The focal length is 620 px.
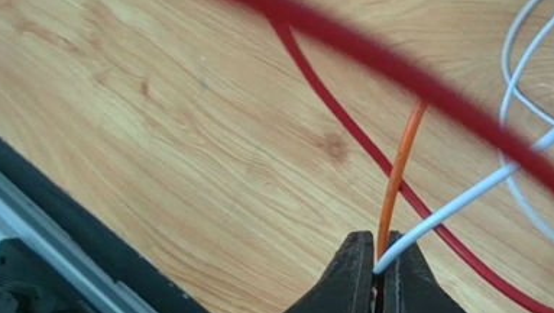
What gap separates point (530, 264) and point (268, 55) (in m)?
0.161

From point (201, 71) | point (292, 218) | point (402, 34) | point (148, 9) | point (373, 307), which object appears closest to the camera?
point (373, 307)

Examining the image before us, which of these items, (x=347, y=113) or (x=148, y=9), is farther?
(x=148, y=9)

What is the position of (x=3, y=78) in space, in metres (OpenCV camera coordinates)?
(-0.181, -0.052, 0.456)

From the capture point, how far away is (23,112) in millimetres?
443

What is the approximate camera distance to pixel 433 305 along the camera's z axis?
9.6cm

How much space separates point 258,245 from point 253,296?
1.05 inches

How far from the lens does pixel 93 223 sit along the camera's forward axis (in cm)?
40.7

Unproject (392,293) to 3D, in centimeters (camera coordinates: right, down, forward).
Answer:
(1.9, 2.3, 10.2)

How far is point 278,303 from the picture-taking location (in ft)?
1.033

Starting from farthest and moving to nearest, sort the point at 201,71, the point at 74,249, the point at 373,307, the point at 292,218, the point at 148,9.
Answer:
the point at 74,249 → the point at 148,9 → the point at 201,71 → the point at 292,218 → the point at 373,307

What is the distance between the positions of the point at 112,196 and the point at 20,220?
0.094 meters

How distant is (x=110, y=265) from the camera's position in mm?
398

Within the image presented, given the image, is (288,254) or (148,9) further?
(148,9)

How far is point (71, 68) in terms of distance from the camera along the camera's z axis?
411 mm

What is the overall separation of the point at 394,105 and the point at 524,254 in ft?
0.281

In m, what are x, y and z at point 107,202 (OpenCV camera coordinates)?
(-0.099, 0.028, 0.392)

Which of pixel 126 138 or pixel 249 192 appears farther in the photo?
pixel 126 138

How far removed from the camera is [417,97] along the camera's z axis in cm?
26.2

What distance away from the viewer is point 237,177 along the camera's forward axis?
1.082 ft

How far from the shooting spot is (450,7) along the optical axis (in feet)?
0.843

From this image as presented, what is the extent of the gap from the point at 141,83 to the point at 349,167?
0.478ft

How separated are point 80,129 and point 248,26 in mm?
143
